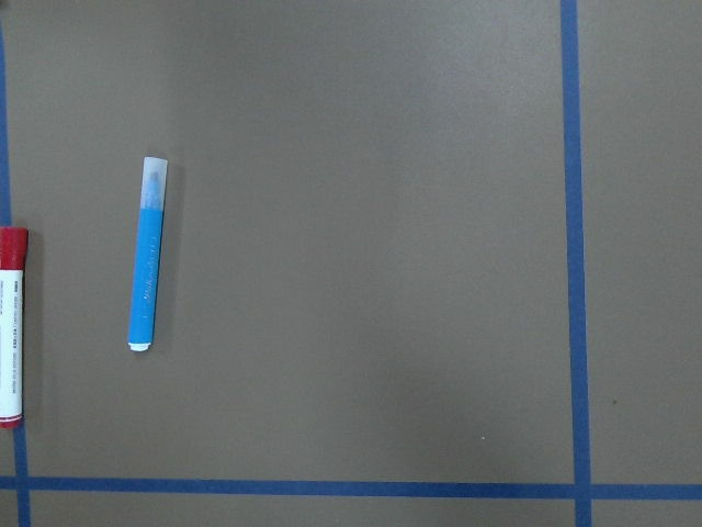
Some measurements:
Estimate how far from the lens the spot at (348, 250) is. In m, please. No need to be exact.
approx. 0.34 m
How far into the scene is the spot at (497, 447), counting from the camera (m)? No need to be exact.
approx. 0.33 m
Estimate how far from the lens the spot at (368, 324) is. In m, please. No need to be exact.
approx. 0.34 m
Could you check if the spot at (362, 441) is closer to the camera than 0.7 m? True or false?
true
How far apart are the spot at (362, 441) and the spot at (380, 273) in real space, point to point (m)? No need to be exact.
approx. 0.11 m
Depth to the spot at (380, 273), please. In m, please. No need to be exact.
approx. 0.34 m
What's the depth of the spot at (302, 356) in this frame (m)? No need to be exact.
approx. 0.35 m
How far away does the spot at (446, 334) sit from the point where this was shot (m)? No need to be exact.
approx. 0.33 m
